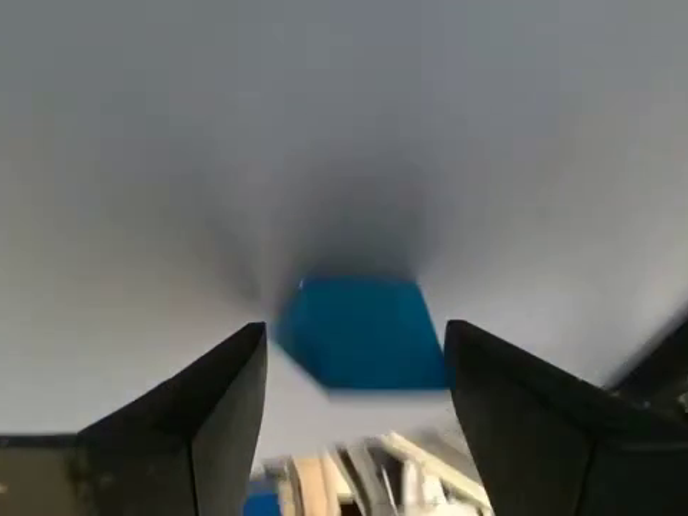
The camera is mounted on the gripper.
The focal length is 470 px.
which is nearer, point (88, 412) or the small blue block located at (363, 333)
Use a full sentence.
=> Between point (88, 412) and the small blue block located at (363, 333), the lens is nearest to the small blue block located at (363, 333).
